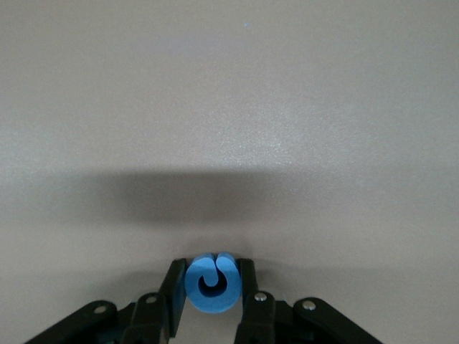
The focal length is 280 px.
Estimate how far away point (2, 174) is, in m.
0.158
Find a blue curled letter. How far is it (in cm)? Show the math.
Pixel: (211, 284)
Edge pixels: (211, 253), (215, 313)
Span in the image = √((215 - 211)² + (313 - 253)²) = 60 px
True span ≈ 3.1 cm
Depth = focal length × true span / span in the image = 280 × 3.1 / 60 = 14.5 cm
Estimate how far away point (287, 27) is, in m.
0.155
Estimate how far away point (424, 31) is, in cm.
15.4
